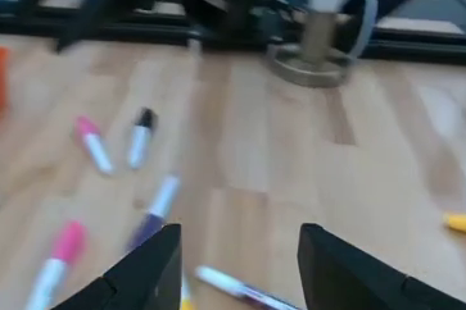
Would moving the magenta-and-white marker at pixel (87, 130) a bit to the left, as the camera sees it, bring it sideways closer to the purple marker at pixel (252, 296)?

no

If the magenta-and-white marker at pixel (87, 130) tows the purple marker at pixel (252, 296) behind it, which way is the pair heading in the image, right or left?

left

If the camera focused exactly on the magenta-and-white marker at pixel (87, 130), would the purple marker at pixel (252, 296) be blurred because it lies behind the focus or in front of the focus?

in front of the focus

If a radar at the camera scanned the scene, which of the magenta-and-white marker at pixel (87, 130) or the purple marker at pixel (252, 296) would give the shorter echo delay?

the purple marker

